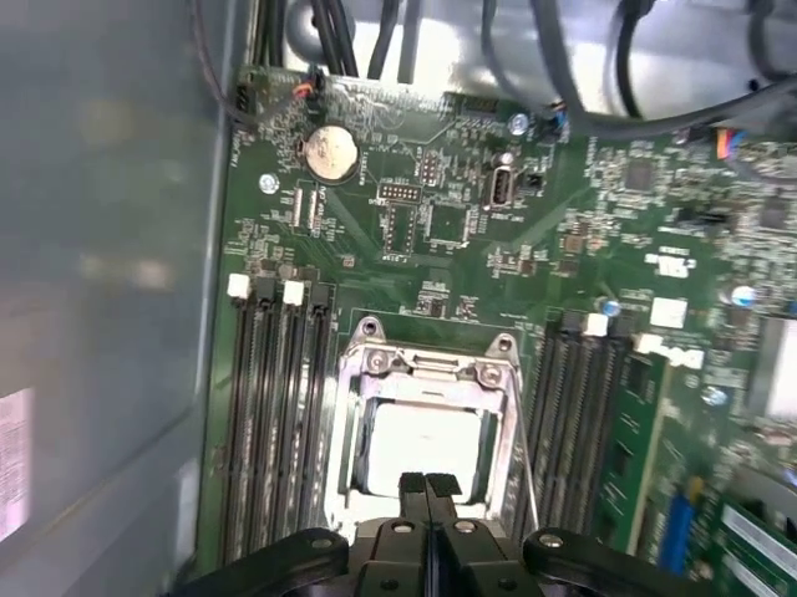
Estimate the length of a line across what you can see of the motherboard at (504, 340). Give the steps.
True span ≈ 23.1 cm
Opposite edges: (216, 319), (758, 360)
Span in the image = √((758 - 216)² + (360 - 319)²) = 544 px
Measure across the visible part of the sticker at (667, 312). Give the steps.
True span ≈ 1.5 cm
Opposite edges: (652, 311), (685, 315)
Span in the image = √((685 - 652)² + (315 - 311)²) = 33 px
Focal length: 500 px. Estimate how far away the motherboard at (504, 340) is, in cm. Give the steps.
Depth = focal length × true span / span in the image = 500 × 23.1 / 544 = 21.2 cm
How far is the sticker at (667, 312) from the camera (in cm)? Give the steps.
Depth = focal length × true span / span in the image = 500 × 1.5 / 33 = 22.7 cm
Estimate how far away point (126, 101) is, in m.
0.122
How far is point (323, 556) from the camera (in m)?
0.101
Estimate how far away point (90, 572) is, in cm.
13.5
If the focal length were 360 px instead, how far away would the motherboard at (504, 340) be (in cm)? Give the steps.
Depth = focal length × true span / span in the image = 360 × 23.1 / 544 = 15.3 cm
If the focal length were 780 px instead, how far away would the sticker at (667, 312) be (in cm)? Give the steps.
Depth = focal length × true span / span in the image = 780 × 1.5 / 33 = 35.5 cm
